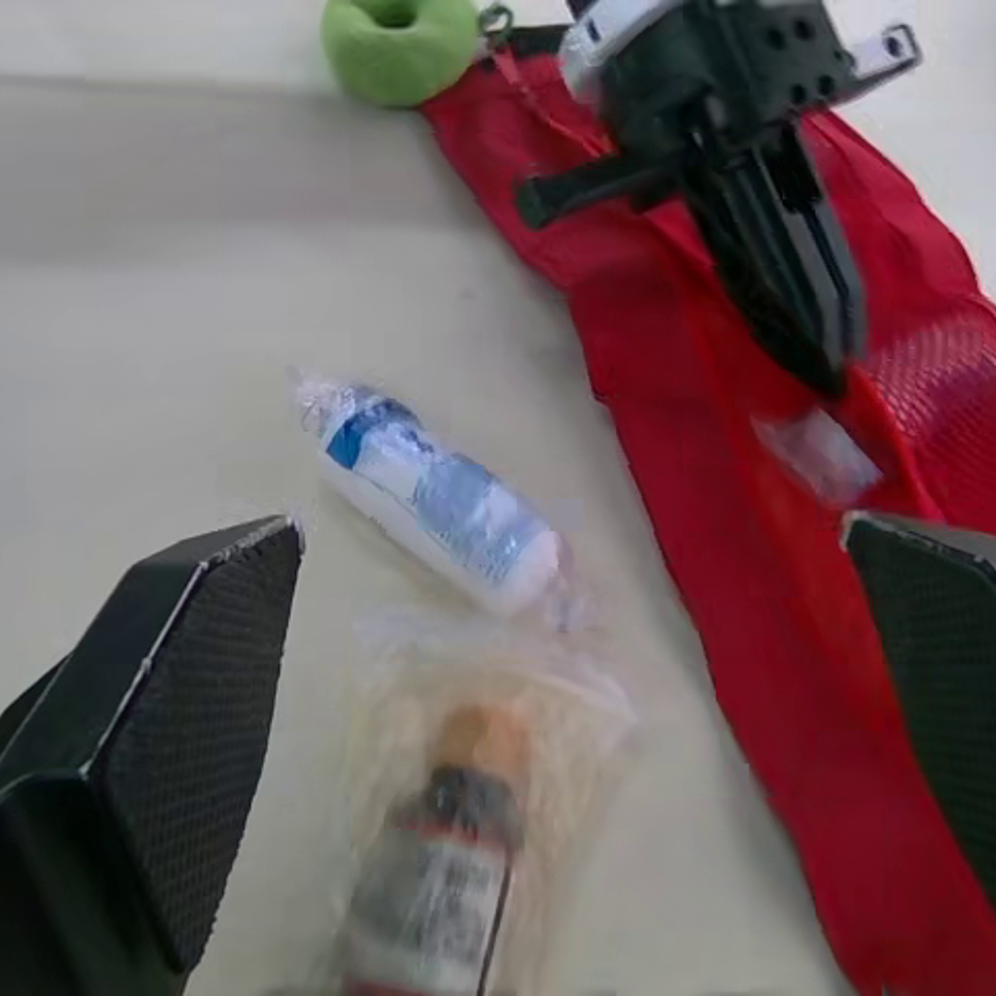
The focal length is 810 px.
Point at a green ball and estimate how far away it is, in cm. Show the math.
Pixel: (399, 44)
Edge pixels: (324, 54), (476, 54)
Span in the image = 476 - 324 = 152 px
True span ≈ 5.5 cm
Depth = focal length × true span / span in the image = 810 × 5.5 / 152 = 29.3 cm
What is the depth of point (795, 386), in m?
0.24
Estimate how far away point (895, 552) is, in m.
0.09
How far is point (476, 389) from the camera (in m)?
0.24
